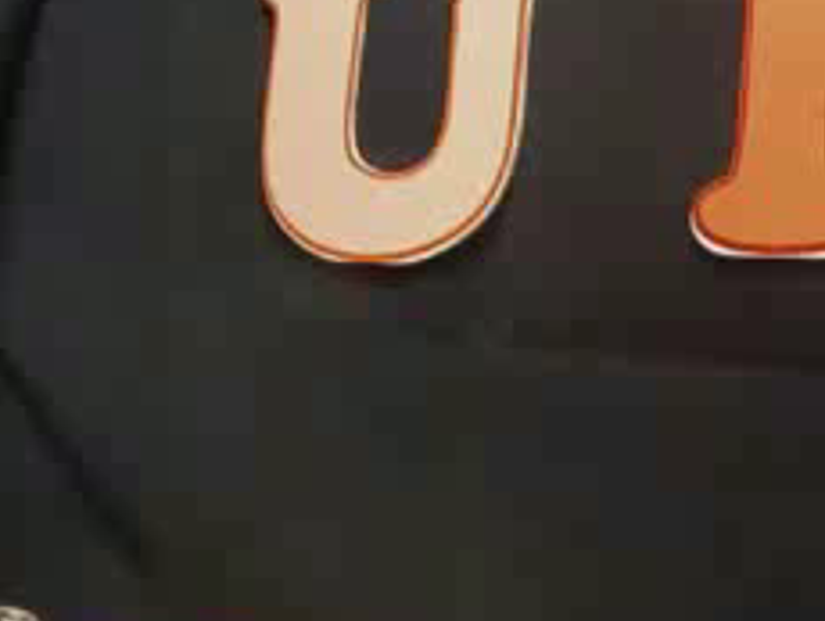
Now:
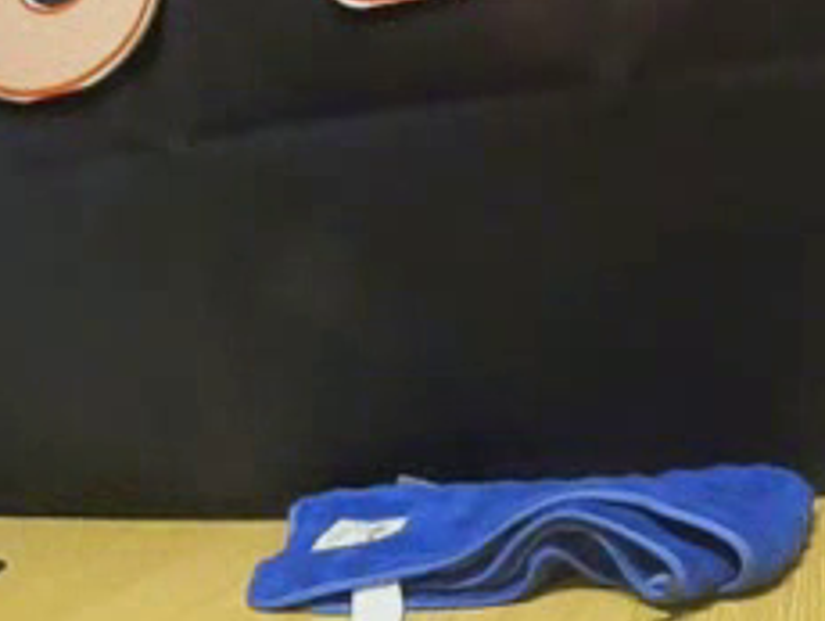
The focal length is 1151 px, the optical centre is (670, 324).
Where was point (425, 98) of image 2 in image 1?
[771, 357]
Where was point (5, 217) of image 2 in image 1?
[287, 369]
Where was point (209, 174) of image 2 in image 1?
[524, 377]
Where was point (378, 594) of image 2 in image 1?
out of view
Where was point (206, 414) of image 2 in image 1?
[460, 612]
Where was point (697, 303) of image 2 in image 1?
out of view
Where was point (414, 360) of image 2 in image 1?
[699, 606]
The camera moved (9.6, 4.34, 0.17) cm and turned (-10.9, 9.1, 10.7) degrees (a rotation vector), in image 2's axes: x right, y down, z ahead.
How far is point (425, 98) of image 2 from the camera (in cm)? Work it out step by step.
In image 1: (771, 357)
Lens distortion: too large to triangulate
Depth ~ 70.8 cm
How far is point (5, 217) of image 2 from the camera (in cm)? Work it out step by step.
In image 1: (287, 369)
Lens distortion: too large to triangulate
Depth ~ 82.0 cm
